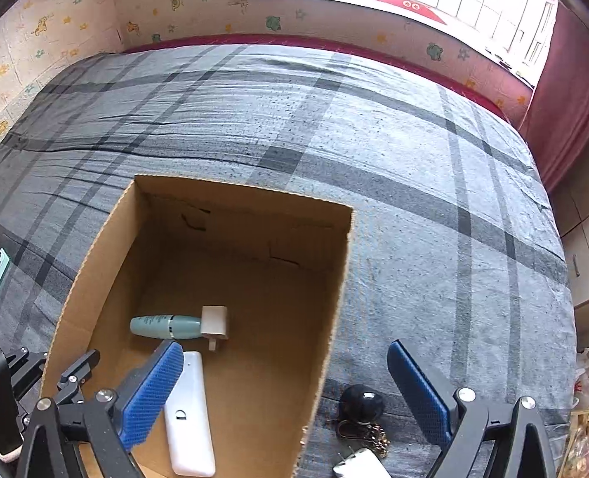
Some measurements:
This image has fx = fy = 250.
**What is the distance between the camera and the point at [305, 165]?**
37.8 centimetres.

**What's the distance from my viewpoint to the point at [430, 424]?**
Looks like 6.1 centimetres.

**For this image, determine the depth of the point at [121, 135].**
Its depth is about 43.2 centimetres.

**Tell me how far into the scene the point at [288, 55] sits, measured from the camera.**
60.0 centimetres from the camera.

